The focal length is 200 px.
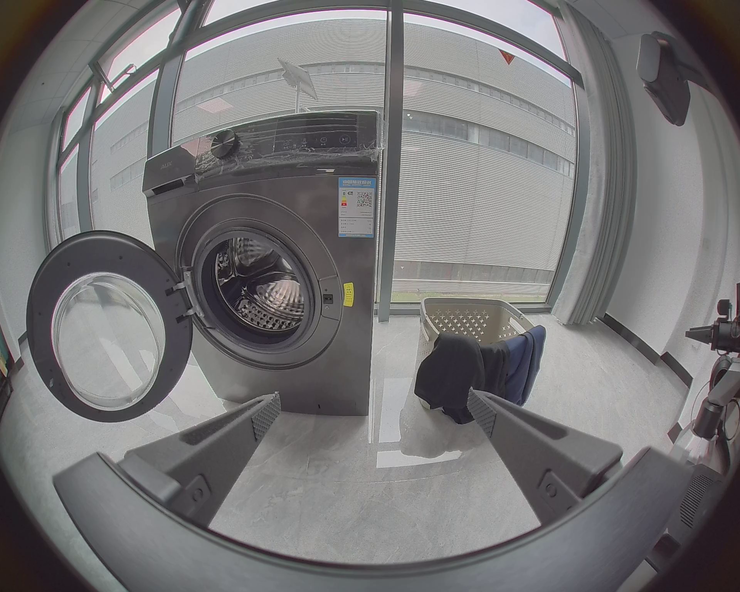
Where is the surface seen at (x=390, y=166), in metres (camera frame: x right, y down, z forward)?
(0.100, -0.614, 0.849)

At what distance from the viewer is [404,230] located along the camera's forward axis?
3.714 feet

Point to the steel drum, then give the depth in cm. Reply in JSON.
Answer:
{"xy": [263, 285], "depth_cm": 59.2}

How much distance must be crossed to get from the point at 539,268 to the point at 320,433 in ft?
5.90

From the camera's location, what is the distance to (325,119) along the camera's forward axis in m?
0.28

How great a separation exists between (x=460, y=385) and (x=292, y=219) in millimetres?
576

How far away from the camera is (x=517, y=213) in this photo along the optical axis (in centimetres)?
109.0

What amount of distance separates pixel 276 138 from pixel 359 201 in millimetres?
197

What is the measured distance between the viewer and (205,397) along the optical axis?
2.032 feet

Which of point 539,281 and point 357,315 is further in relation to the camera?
point 539,281

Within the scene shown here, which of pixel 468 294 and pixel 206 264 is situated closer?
pixel 206 264

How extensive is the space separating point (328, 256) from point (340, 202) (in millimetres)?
109

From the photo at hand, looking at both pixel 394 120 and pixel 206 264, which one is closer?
pixel 206 264

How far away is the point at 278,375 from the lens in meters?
0.54

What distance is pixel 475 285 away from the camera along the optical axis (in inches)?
51.77

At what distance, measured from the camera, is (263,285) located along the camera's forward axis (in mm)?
593

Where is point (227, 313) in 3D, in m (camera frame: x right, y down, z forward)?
(-0.415, 0.052, 0.509)

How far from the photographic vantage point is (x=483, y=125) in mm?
847
